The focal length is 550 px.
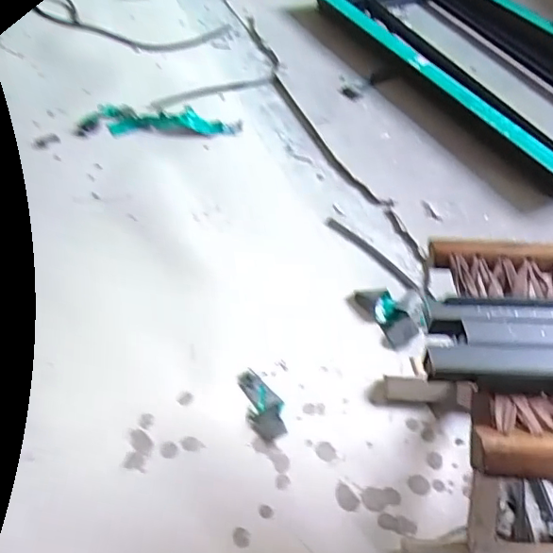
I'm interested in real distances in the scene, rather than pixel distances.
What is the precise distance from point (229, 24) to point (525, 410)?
4.117 ft

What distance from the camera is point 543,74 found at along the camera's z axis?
1304mm

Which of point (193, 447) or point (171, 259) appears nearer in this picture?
point (193, 447)

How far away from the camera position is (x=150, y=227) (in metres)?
0.886

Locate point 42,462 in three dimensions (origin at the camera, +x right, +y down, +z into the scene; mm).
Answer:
(-263, 210, 615)

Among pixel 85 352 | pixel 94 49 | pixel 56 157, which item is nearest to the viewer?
pixel 85 352

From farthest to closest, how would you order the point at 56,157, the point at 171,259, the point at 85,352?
the point at 56,157
the point at 171,259
the point at 85,352

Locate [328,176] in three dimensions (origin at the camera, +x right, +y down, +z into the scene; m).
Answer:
(0.096, -0.183, 1.003)

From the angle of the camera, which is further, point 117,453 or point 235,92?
point 235,92

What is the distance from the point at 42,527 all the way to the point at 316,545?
0.940 ft

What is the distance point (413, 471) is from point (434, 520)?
0.186 ft

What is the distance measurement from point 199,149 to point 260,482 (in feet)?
2.078

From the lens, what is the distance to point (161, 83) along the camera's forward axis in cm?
126.9

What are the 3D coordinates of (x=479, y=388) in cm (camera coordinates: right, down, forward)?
(16.1, 8.8, 43.1)

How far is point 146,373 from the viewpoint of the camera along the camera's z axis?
69.2 cm

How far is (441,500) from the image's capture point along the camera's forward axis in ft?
2.055

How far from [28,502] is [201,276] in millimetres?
379

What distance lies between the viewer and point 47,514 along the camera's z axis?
0.574 metres

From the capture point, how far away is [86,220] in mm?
875

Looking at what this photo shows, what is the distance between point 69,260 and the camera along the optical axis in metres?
0.802

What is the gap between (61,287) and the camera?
2.541 ft

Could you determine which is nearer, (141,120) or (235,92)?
(141,120)

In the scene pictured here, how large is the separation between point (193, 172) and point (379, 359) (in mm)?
475
